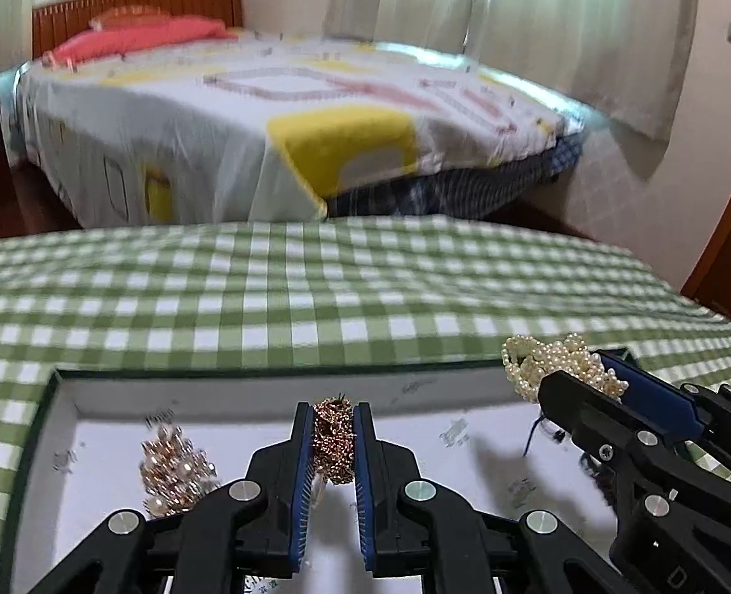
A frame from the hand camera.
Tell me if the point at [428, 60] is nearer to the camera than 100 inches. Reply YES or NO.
YES

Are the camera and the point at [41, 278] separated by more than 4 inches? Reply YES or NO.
YES

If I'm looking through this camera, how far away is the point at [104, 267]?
9.6 inches

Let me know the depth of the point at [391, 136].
17.1 inches

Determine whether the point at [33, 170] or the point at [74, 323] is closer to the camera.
the point at [74, 323]

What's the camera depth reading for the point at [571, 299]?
13.3 inches

